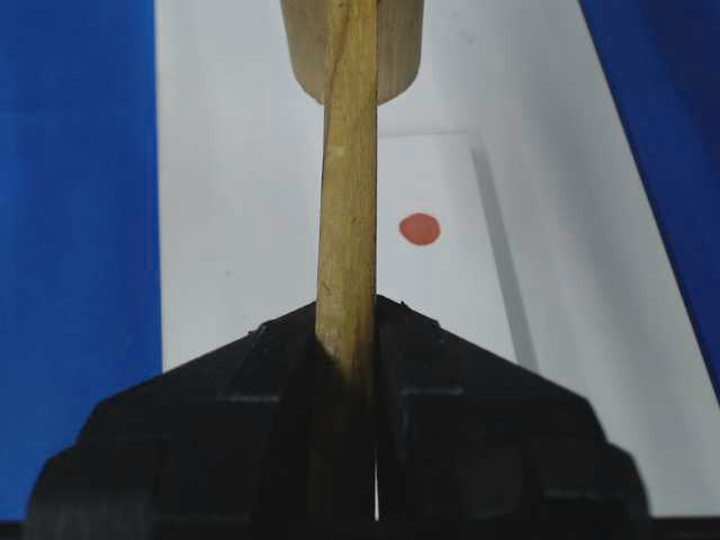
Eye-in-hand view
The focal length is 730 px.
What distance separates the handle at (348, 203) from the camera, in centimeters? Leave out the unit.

13.1

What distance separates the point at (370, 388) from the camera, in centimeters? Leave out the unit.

12.3

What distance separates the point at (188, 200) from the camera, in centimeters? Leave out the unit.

32.6

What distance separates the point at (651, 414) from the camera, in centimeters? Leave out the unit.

29.1

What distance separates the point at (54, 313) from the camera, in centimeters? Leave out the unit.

30.5

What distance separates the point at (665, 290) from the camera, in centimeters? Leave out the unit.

31.4

